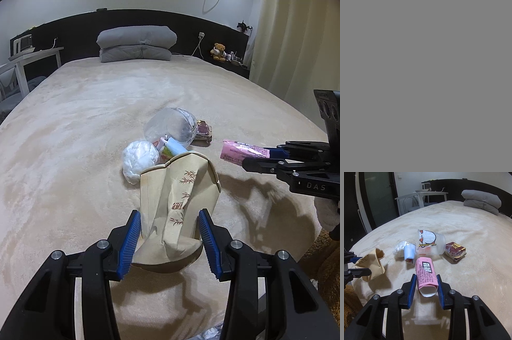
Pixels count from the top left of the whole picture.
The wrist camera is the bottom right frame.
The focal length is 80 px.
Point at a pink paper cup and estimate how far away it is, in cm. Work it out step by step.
Pixel: (426, 273)
Opposite edges: (416, 278), (436, 275)
Size in the image = sqrt((436 - 416)**2 + (278 - 275)**2) = 20 px
Real size ~ 2.7 cm
Distance = focal length * real size / size in the image = 80 * 2.7 / 20 = 10.8 cm
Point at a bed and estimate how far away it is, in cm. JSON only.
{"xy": [478, 275], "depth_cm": 15.7}
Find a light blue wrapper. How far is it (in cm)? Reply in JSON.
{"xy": [409, 252], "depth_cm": 18.2}
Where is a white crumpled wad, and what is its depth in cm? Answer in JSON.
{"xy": [400, 248], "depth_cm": 19.9}
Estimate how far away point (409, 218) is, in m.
0.524
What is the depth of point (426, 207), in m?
0.782
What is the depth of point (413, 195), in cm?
84.4
